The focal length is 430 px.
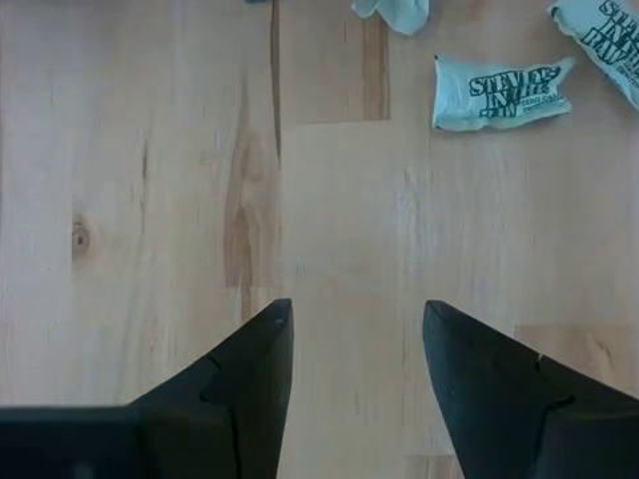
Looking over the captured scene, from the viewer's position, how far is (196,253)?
0.563 feet

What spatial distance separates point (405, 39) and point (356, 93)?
2.9cm

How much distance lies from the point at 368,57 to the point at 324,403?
0.14 meters

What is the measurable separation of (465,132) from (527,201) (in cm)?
3.5

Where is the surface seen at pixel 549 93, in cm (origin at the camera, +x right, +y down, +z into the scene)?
(8.1, -5.2, 15.2)

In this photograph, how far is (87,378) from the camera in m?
0.17

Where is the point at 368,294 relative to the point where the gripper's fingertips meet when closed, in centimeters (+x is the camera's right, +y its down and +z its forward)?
(0.8, 0.1, 5.5)

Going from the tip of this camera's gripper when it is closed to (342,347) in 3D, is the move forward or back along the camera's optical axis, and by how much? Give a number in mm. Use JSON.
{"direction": "forward", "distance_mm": 55}

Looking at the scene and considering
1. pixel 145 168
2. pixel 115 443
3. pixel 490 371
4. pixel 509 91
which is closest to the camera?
pixel 115 443

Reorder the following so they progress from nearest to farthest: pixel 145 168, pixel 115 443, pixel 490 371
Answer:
pixel 115 443, pixel 490 371, pixel 145 168

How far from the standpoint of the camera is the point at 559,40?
0.537ft

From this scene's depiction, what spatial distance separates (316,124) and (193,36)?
2.50 inches

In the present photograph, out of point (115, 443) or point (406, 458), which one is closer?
point (115, 443)

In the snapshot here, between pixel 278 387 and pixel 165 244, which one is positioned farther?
pixel 165 244

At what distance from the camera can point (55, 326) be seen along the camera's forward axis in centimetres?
17.5

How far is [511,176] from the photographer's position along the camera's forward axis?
0.533 feet

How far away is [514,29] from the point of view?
16.5 cm

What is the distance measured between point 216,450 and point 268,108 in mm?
145

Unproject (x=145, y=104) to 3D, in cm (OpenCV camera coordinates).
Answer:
(-7.1, -5.6, 17.7)

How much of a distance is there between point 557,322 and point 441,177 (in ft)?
0.23

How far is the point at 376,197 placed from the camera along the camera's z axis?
16.7 centimetres

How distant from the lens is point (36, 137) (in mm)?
180

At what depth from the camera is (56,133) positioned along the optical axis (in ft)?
0.59

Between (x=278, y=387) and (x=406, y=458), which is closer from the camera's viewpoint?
(x=278, y=387)

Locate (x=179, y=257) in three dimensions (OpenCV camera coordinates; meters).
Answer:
(-0.056, 0.007, 0.172)

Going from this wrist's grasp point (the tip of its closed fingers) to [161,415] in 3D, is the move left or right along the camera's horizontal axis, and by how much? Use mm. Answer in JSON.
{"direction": "left", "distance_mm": 24}

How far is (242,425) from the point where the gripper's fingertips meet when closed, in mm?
54
